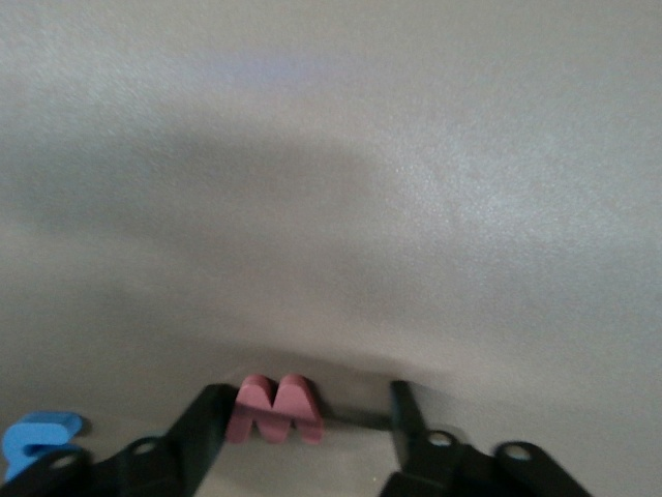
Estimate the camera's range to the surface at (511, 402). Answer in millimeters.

roughly 152 millimeters

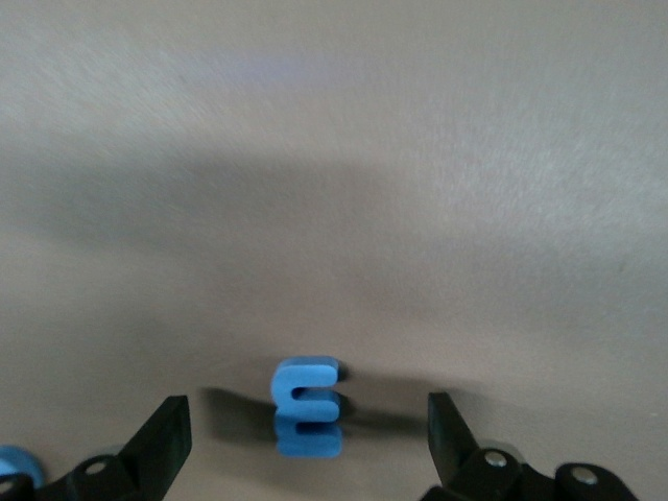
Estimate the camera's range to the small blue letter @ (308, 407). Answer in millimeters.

roughly 146 millimeters

